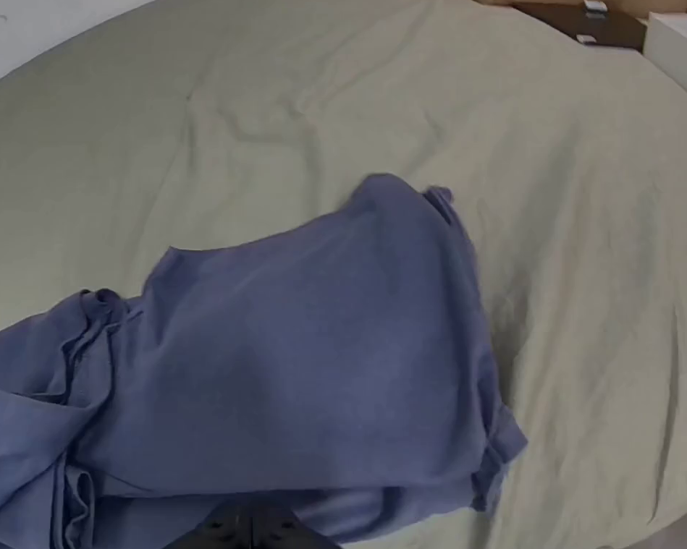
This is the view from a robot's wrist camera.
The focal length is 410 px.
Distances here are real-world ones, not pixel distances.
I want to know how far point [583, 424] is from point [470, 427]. Around 0.071 meters.
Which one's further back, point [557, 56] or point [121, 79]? Point [121, 79].
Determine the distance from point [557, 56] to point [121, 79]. Around 0.553 meters.
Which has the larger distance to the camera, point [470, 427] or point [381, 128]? Point [381, 128].
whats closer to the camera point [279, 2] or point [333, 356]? Point [333, 356].
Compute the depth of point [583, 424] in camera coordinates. Around 0.174 meters.
